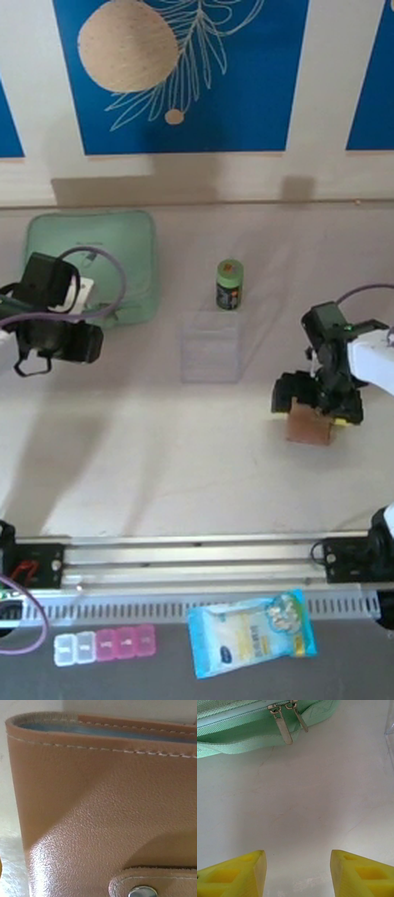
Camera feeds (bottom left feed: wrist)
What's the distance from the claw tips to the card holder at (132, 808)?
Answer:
0.04 meters
